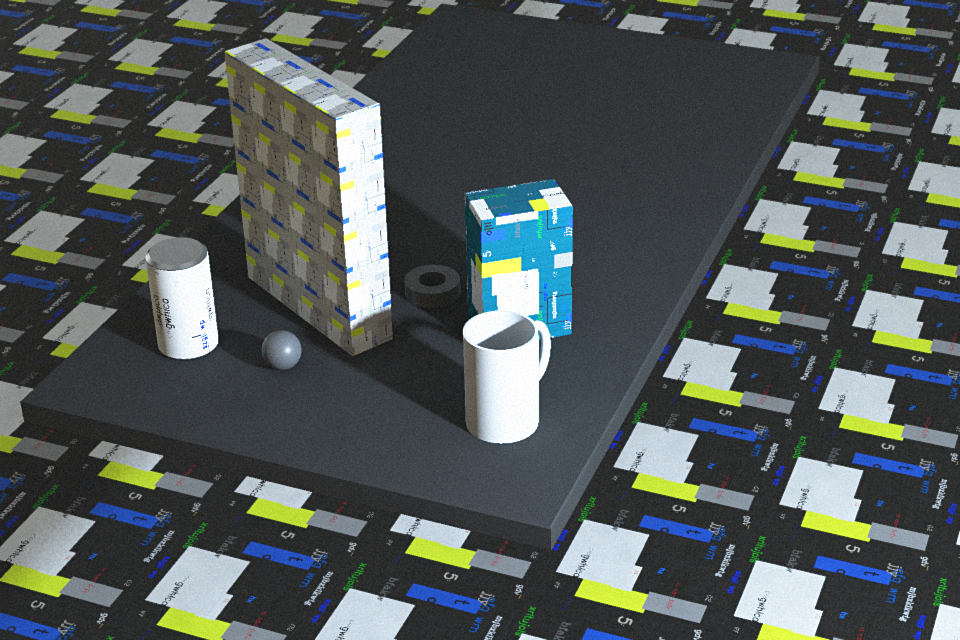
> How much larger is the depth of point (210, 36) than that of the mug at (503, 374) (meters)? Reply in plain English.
Point (210, 36) is more remote from the camera than the mug at (503, 374) by 2.78 meters.
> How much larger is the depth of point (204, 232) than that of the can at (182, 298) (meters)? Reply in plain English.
Point (204, 232) is more remote from the camera than the can at (182, 298) by 0.28 meters.
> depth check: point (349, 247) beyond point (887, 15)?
no
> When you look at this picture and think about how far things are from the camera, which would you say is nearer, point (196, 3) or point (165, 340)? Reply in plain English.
Checking point (196, 3) against point (165, 340), the one with less depth is point (165, 340).
